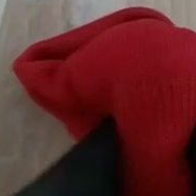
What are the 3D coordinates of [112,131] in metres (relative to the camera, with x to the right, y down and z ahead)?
(0.004, 0.009, 0.091)

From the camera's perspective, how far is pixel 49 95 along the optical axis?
0.104 meters

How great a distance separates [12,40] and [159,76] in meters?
0.057

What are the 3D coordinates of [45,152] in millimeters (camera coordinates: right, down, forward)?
(-18, 18, 121)

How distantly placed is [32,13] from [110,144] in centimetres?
6.2

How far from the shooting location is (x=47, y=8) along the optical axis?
12.3cm

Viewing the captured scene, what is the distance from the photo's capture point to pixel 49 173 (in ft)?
0.234

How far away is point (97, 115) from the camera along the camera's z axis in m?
0.098

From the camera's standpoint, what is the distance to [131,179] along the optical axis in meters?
0.087

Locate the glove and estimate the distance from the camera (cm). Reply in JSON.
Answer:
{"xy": [134, 74], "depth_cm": 8.8}

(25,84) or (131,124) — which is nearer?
(131,124)

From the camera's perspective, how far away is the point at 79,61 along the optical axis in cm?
9.7

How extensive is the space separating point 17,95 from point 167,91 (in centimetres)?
5.5

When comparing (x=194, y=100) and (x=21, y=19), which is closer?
(x=194, y=100)

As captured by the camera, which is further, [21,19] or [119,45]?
[21,19]

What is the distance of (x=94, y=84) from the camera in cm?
9.4

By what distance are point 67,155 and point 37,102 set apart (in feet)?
0.116

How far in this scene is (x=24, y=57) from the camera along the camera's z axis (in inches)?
4.34
